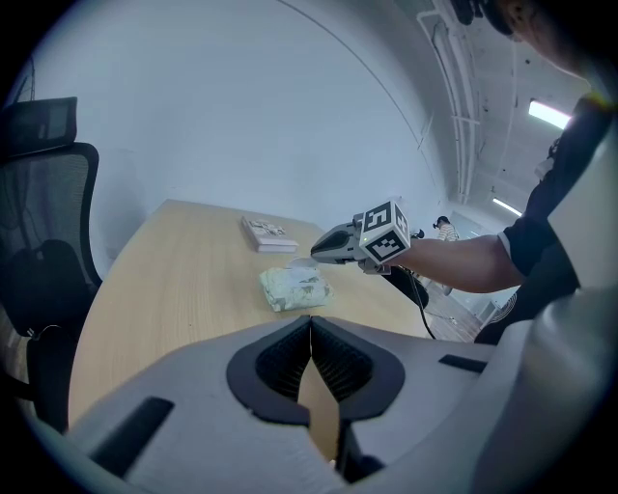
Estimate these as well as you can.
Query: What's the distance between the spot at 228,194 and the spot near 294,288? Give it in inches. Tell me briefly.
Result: About 28.6 inches, straight-line.
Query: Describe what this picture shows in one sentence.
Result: A wide-angle view over a gripper's dark jaws shows a light wooden table with a pale patterned bundle and a white book-like item on it, while a person's arm reaches in from the right behind a second gripper bearing a marker cube.
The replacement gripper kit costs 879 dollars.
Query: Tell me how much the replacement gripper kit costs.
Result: The replacement gripper kit costs 879 dollars.
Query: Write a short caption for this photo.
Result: Two grippers at a wooden table with a patterned bundle.
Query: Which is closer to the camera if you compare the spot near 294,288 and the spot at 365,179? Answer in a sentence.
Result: The spot near 294,288 is nearer.
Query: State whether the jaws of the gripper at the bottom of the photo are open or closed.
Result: The gripper's jaws look closed, with their tips together.
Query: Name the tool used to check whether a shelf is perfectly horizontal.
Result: A spirit level
